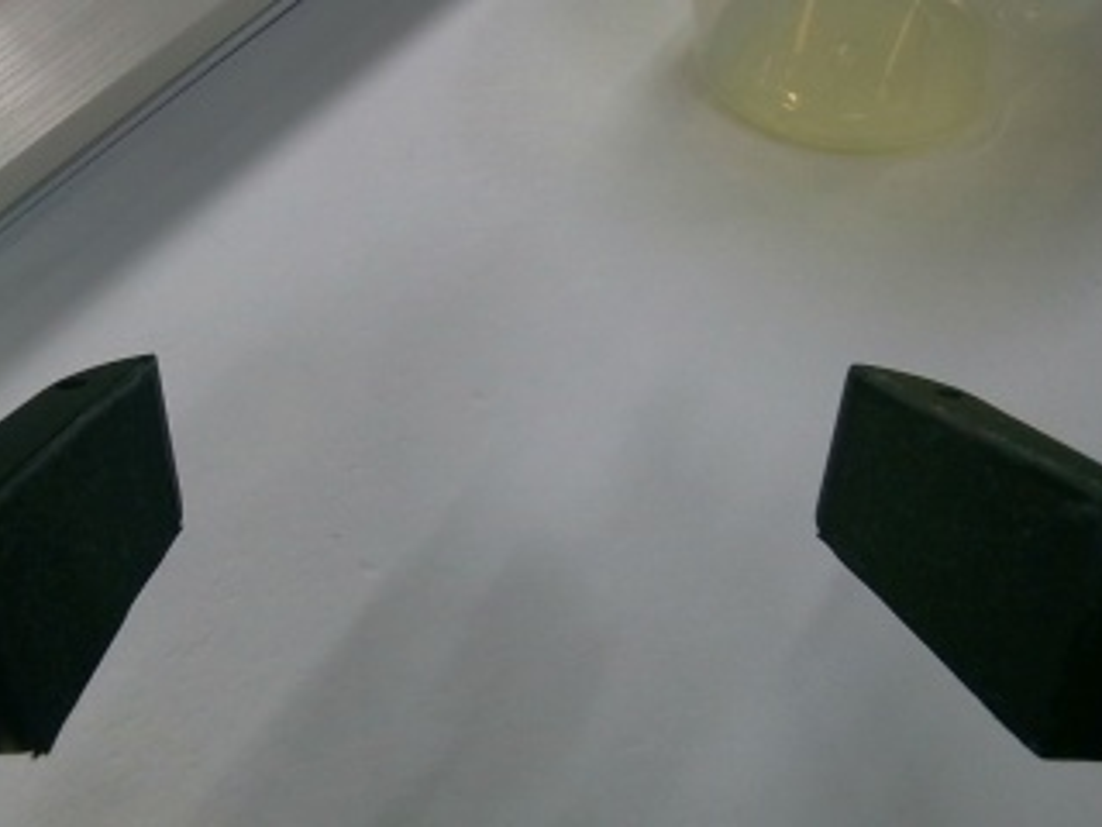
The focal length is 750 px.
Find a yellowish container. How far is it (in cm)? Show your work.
Position in the image: (848, 67)
Opposite edges: (697, 79), (1007, 79)
Size in the image = 1007 − 697 = 310 px
Real size ≈ 7.6 cm
Distance = focal length × real size / size in the image = 750 × 7.6 / 310 = 18.4 cm
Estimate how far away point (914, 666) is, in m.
0.125
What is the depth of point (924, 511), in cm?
7.4
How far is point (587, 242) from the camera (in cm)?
17.7
